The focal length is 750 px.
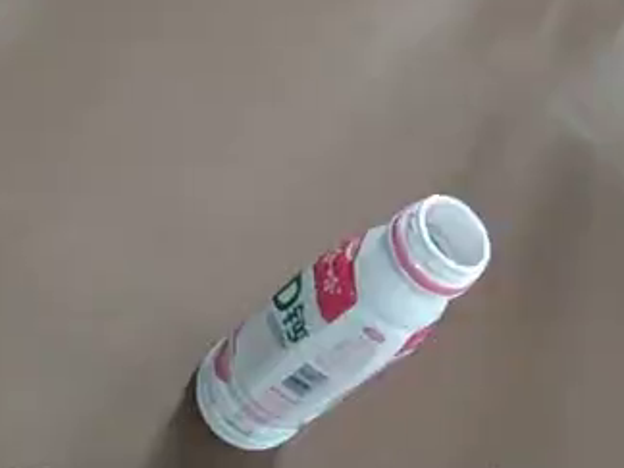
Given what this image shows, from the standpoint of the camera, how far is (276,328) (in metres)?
0.349

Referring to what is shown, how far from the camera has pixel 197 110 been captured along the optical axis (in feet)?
1.731

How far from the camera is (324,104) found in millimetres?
600

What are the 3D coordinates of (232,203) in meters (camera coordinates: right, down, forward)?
(-0.054, -0.021, 0.503)

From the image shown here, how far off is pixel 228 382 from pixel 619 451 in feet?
1.147

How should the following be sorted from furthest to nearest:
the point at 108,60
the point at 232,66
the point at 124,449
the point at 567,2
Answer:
the point at 567,2 → the point at 232,66 → the point at 108,60 → the point at 124,449

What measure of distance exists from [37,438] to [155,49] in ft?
0.948

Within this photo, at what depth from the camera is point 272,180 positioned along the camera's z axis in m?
0.531

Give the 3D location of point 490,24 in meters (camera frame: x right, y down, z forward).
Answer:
(0.190, -0.224, 0.799)

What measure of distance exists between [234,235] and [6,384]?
171 millimetres

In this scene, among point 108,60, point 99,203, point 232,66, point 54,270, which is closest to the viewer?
point 54,270

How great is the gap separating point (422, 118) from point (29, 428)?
42.3 cm

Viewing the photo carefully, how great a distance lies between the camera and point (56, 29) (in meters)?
0.500

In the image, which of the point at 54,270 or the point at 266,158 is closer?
the point at 54,270

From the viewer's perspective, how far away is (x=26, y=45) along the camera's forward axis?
481mm

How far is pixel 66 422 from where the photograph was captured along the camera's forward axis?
1.241 feet

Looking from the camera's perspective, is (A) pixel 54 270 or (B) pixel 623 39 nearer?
(A) pixel 54 270

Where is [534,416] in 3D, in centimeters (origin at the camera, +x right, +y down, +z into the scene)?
(16.3, 13.5, 54.5)

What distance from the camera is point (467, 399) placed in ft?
1.709

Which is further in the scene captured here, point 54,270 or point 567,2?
point 567,2

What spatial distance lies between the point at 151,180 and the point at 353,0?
314mm

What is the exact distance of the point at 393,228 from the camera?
0.295m

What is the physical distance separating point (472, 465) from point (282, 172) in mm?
240
